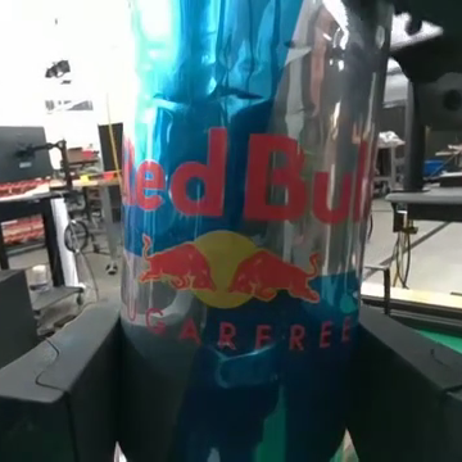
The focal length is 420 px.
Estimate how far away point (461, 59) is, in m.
0.135
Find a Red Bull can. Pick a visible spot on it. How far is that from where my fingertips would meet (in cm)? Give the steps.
Where the fingertips would meet: at (228, 307), depth ~ 11.0 cm
Red Bull can: at (250, 134), depth ~ 6.6 cm
Ahead = object depth - fingertip depth = 6.6 - 11.0 = -4.4 cm
Right of the fingertips ~ 0.0 cm
Down from the fingertips ~ -3.5 cm
Straight-line distance = sqrt(ahead**2 + right**2 + down**2) = sqrt((-4.4)**2 + 0.0**2 + (-3.5)**2) = 5.6 cm
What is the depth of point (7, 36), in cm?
426.5
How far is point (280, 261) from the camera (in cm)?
6.8
